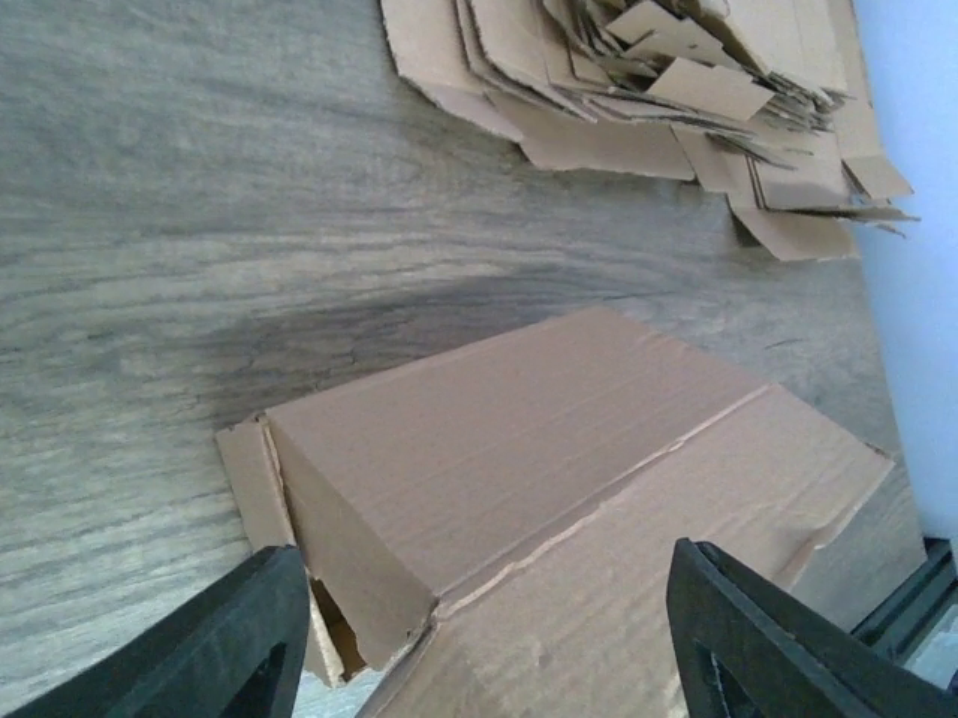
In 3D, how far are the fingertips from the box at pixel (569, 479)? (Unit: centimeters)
The fingertips are 8.2 cm from the box at pixel (569, 479).
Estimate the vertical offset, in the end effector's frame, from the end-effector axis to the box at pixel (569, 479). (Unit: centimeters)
For the arm to point straight at the box at pixel (569, 479), its up/down shift in the gripper's frame is 3.3 cm down.
